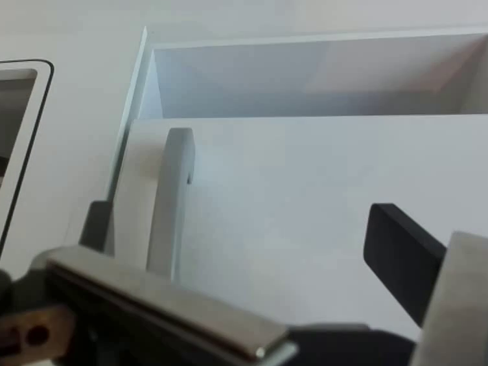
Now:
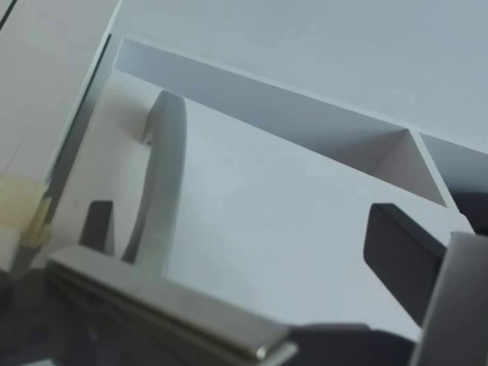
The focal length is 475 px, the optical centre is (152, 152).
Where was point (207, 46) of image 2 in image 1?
[247, 23]
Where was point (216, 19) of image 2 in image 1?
out of view
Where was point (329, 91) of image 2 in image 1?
[393, 19]
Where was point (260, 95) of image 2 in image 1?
[308, 55]
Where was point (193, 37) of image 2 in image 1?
[230, 20]
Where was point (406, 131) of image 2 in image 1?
out of view
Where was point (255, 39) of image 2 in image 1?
out of view
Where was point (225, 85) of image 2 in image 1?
[269, 58]
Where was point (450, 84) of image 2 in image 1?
out of view
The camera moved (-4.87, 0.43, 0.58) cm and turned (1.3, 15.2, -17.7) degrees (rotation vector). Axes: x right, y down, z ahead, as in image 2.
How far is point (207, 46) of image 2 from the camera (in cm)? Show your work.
In image 1: (247, 23)
Lens distortion: small
Corrected for the turn = (247, 23) rotated by (-1.3, -15.2, 17.7) degrees = (153, 52)
Disparity in x = 153 - 207 = -54 px
Pixels from centre = 153 - 152 = 1 px
Depth = (focal length · move right - pixels from centre · move ahead) / disparity = (475 · (-4.87) - 1 · 0.58) / (-54) = (-2313.25 - 0.58) / (-54) = -2313.83 / (-54) = 42.8 cm
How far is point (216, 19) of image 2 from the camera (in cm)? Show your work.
In image 1: out of view, so can't triangulate
Depth by eye ≈ 41.0 cm
